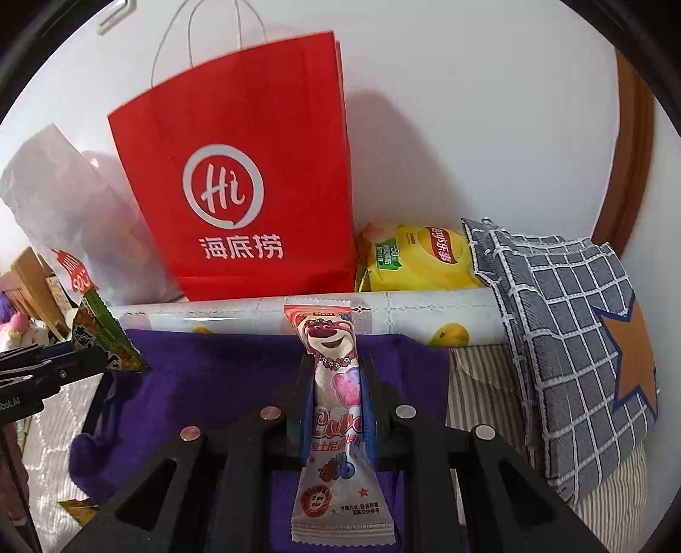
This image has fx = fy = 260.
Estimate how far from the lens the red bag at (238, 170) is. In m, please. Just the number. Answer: 0.194
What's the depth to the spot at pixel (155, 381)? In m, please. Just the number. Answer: 0.220
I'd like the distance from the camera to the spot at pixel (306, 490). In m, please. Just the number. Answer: 0.074
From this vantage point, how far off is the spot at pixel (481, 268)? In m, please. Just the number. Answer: 0.280
